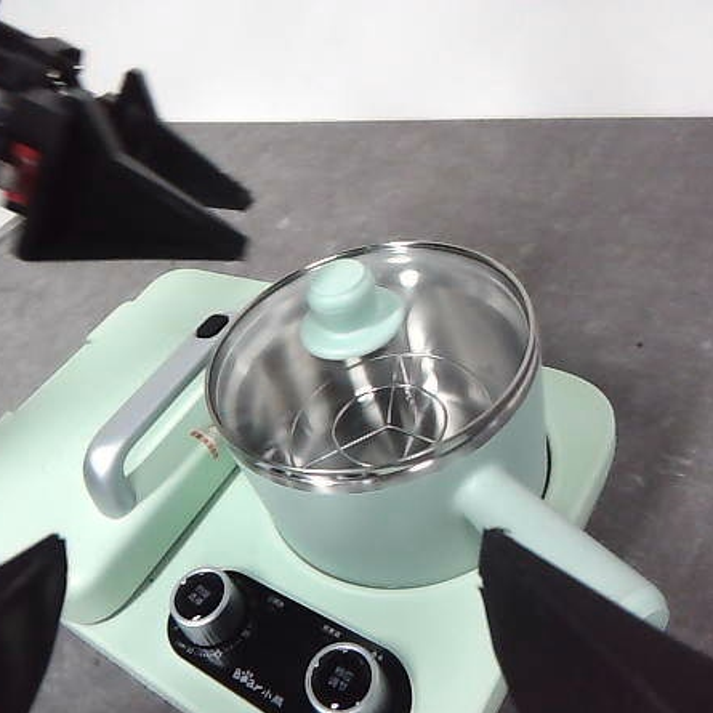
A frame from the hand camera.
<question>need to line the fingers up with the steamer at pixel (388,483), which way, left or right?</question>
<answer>right</answer>
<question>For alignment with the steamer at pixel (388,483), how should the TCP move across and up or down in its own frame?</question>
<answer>4.7 cm right and 7.3 cm down</answer>
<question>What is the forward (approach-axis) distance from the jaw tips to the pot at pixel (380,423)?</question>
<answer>23.0 cm</answer>
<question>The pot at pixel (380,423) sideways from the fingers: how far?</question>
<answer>5.4 cm right</answer>
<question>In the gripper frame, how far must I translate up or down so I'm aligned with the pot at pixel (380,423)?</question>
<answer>8.0 cm down</answer>
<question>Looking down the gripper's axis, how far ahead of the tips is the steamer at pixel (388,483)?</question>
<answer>15.5 cm</answer>
